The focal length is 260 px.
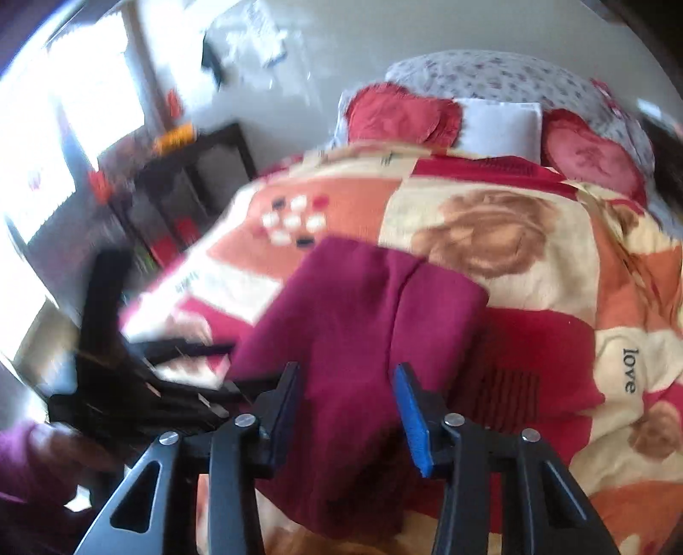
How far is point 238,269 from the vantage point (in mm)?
398

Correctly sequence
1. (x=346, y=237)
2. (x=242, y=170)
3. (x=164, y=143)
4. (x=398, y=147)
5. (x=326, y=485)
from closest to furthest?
(x=326, y=485), (x=346, y=237), (x=398, y=147), (x=164, y=143), (x=242, y=170)

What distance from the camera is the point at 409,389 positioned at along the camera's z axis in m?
0.095

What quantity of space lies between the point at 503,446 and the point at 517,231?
27.6cm

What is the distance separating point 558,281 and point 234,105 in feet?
6.535

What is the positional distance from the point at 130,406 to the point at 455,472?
0.438 ft

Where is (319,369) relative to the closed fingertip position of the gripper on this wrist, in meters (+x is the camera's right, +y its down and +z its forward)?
(-0.019, 0.011, 0.055)

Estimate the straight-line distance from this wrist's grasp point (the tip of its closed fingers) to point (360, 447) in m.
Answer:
0.045

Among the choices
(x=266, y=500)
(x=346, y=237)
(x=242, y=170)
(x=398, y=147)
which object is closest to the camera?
(x=266, y=500)

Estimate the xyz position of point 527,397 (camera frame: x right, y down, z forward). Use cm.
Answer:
(15.7, 8.0, 17.3)

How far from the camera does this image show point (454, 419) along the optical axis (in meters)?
0.073

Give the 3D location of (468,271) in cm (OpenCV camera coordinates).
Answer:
(13.8, -3.5, 26.7)

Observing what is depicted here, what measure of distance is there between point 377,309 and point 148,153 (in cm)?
190.5

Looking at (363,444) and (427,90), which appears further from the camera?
(427,90)

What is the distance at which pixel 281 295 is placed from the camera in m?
0.246

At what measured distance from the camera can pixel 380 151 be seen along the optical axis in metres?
0.467

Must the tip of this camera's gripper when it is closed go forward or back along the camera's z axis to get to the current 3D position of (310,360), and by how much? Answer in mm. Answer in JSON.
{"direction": "forward", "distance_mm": 62}

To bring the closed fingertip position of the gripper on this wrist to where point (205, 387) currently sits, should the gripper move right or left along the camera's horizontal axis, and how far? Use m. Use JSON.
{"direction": "left", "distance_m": 0.080}

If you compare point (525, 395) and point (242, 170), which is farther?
point (242, 170)

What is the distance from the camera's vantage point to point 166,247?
4.406 ft

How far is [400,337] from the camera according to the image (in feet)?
0.625

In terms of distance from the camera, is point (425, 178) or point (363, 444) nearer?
point (363, 444)

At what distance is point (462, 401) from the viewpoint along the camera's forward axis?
184mm

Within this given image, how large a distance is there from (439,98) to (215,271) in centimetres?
82.8

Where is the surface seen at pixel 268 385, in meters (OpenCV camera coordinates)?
(-0.048, 0.052, 0.157)

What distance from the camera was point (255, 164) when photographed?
1.663m

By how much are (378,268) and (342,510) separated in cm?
19.9
